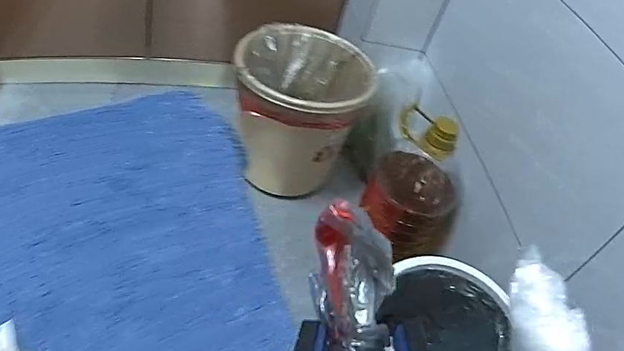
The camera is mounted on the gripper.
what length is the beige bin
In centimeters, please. 34.8
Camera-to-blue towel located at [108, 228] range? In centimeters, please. 28.0
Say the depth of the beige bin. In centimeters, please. 92.2
